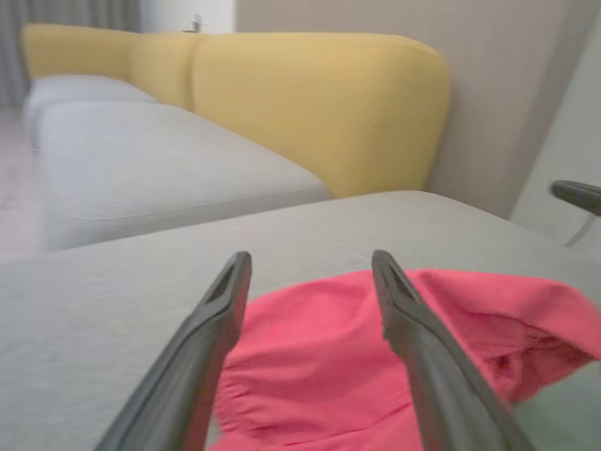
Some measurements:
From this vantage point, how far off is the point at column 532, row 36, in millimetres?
664 mm
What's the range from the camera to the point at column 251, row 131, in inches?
43.3 in
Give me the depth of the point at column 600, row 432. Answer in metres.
0.209 m
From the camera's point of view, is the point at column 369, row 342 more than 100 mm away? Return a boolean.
true
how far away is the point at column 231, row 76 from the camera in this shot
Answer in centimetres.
116.2 cm
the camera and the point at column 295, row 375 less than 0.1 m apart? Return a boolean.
false
